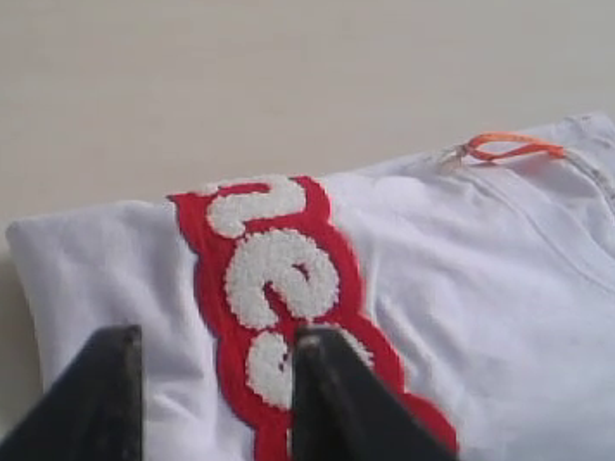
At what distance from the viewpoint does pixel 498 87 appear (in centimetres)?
53.9

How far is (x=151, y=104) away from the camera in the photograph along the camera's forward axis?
455 mm

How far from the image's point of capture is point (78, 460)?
0.08 meters

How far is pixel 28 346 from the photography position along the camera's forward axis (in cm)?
32.8

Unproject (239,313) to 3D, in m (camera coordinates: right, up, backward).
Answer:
(-0.026, -0.032, -0.326)

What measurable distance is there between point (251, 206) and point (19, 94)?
6.77 inches

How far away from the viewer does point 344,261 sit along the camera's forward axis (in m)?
0.35

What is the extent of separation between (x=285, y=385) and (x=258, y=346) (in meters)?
0.02

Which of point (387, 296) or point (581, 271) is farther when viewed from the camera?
point (581, 271)

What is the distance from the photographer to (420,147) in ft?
1.56

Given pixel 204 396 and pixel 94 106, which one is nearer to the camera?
pixel 204 396

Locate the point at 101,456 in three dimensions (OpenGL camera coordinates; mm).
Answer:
(-21, -22, -85)

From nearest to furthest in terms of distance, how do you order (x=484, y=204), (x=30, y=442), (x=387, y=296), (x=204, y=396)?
(x=30, y=442) < (x=204, y=396) < (x=387, y=296) < (x=484, y=204)

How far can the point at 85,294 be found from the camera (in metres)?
0.31

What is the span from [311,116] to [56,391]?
39.2cm

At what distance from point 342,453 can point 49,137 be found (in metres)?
0.36

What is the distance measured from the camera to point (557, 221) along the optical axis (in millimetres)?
421

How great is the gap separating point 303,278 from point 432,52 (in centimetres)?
26.8

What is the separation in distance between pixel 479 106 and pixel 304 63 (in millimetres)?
107

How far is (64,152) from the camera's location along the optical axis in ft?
1.35

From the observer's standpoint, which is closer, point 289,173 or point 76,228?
point 76,228

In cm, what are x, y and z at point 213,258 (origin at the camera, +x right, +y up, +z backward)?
(-3.6, -1.1, -32.9)

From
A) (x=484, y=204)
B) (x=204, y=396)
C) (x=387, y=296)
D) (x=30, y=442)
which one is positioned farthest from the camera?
(x=484, y=204)
